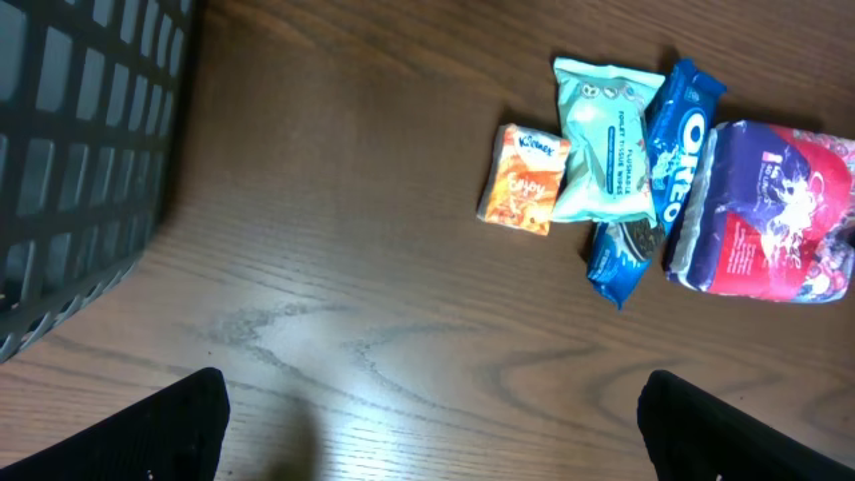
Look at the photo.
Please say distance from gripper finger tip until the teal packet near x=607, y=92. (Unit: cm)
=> 28.7
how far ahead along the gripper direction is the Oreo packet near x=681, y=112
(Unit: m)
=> 0.265
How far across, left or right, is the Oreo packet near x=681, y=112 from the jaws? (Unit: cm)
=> right by 19.0
